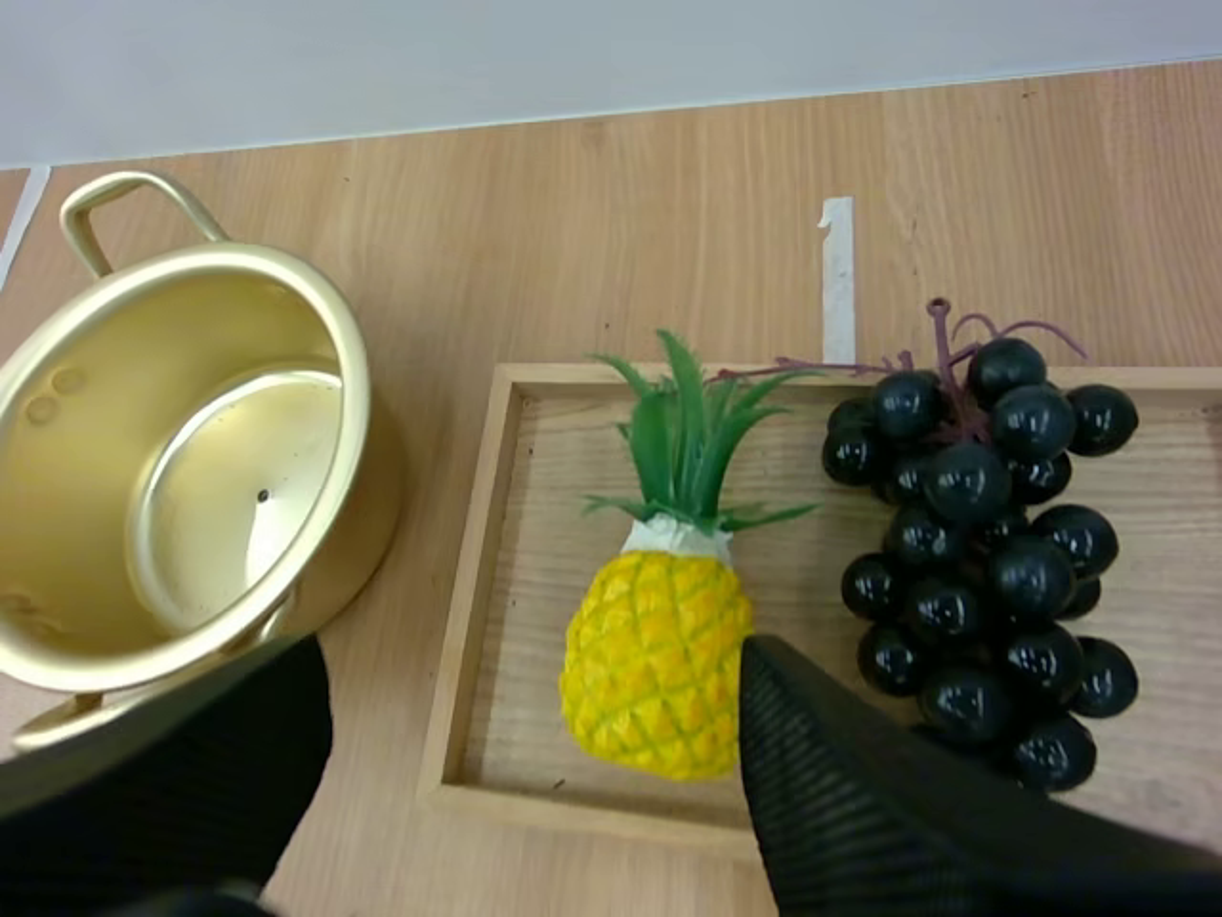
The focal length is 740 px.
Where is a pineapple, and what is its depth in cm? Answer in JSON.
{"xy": [659, 629], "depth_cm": 19.7}
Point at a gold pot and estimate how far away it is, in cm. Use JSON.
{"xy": [201, 449], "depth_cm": 32.7}
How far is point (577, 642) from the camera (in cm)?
21.1
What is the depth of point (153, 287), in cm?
28.0
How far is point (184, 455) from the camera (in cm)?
32.7
